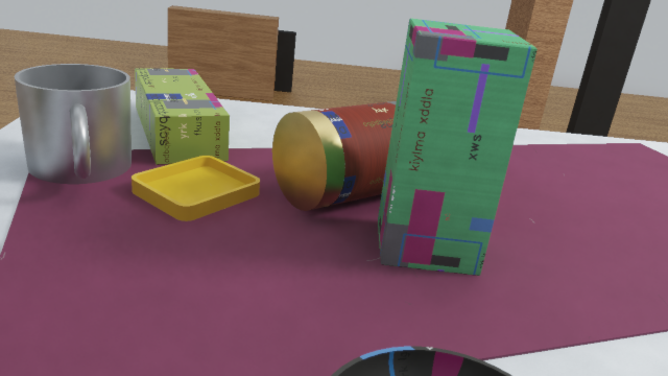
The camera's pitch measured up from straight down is 66°.
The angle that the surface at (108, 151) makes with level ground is 88°.
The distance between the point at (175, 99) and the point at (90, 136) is 10 cm.
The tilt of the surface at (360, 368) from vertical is 8°.
